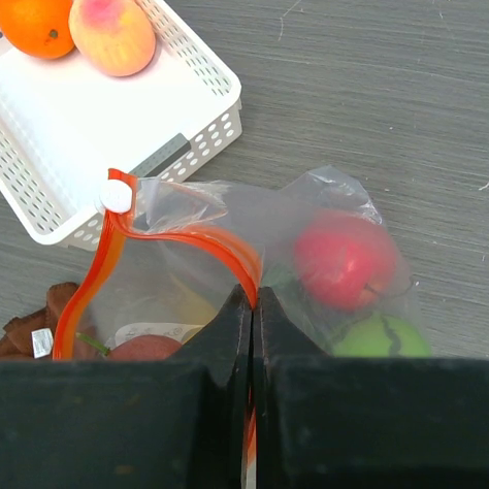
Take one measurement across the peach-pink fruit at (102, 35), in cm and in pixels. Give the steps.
Physical span ≈ 8.0 cm
Edge pixels: (71, 35), (155, 35)
Span in pixels = 155 − 71 = 84 px
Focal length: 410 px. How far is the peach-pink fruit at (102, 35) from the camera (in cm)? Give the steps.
Depth = focal length × physical span ÷ span in pixels = 410 × 8.0 ÷ 84 = 39.0 cm
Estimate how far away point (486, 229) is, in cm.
36.5
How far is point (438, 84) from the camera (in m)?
0.401
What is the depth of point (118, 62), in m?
0.401
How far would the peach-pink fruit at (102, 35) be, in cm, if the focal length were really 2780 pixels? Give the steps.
Depth = focal length × physical span ÷ span in pixels = 2780 × 8.0 ÷ 84 = 264.8 cm
